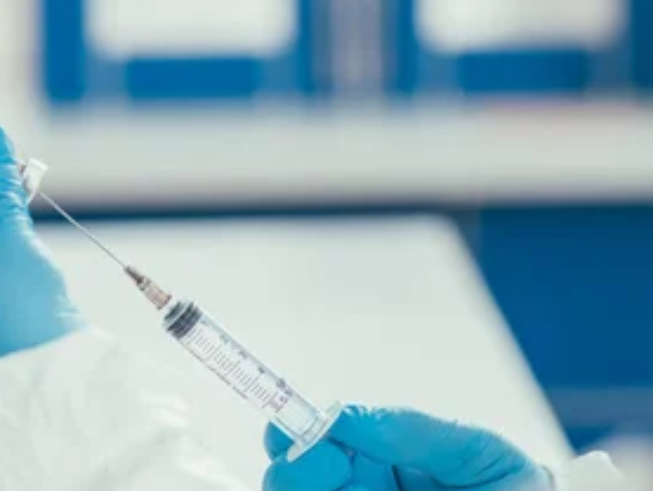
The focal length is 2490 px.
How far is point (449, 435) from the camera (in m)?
0.761
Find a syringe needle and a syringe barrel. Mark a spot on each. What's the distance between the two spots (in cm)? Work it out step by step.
Syringe needle: pixel (130, 270), depth ≈ 79.0 cm
Syringe barrel: pixel (248, 376), depth ≈ 81.3 cm
Gap across the image ≈ 5.0 cm
Depth gap = 81.3 − 79.0 = 2.3 cm
Straight-line distance = √(gap across the image² + depth gap²) = √(5.0² + 2.3²) = 5.5 cm
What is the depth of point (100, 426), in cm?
65.9
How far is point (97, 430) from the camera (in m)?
0.658
